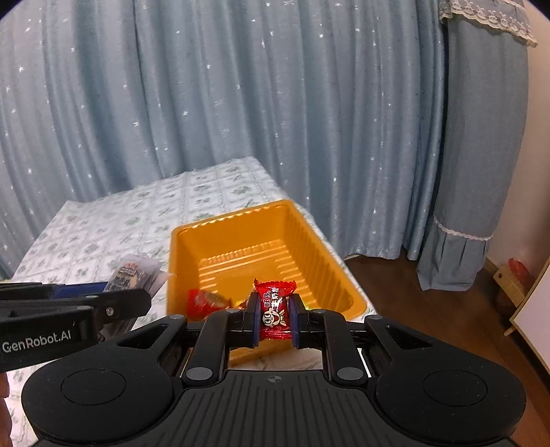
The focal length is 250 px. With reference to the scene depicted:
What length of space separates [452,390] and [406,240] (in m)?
1.523

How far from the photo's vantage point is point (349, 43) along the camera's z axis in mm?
753

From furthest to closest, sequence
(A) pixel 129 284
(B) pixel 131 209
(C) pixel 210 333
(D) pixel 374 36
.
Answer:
(D) pixel 374 36
(B) pixel 131 209
(A) pixel 129 284
(C) pixel 210 333

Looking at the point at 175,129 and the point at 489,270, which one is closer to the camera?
the point at 175,129

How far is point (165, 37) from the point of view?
24.32 inches

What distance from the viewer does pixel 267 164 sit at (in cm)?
99.0

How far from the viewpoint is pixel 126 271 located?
168mm

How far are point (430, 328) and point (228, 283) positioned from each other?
112.5 centimetres

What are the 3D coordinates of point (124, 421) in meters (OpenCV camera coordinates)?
(-0.030, 0.037, 0.036)

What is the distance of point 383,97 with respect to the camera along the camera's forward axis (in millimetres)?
947

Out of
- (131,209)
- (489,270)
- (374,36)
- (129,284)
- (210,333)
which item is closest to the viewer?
(210,333)

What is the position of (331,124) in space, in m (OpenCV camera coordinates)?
(0.213, -0.418, 0.869)

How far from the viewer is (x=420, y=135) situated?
3.326 feet

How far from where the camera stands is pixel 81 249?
1.724ft

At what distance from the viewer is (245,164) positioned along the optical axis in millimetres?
817

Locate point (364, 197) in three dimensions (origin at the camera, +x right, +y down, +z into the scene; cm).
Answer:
(46.4, -20.8, 124.3)

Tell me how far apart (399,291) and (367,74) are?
1.081m

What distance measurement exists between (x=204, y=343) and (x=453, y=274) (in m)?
1.431

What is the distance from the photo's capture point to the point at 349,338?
74mm

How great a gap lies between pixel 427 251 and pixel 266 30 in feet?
4.172

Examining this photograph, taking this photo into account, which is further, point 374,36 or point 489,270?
point 489,270

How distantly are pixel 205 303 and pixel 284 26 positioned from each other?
0.934 m

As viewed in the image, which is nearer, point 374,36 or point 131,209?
point 131,209
